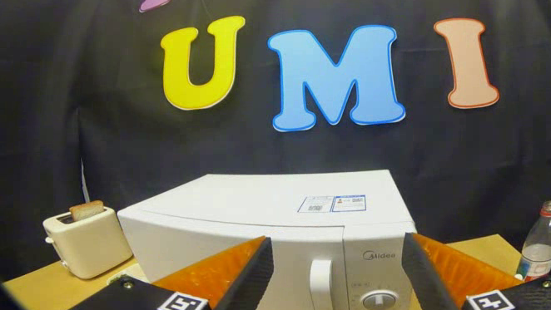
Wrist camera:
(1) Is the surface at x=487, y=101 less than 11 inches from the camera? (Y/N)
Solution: N
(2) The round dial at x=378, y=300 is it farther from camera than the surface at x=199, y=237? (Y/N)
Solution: N
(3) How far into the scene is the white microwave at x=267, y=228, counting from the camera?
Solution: 10.9 inches
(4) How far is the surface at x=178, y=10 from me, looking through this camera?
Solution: 31.6 inches
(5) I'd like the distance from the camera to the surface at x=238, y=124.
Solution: 29.9 inches
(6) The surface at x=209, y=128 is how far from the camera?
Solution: 31.0 inches
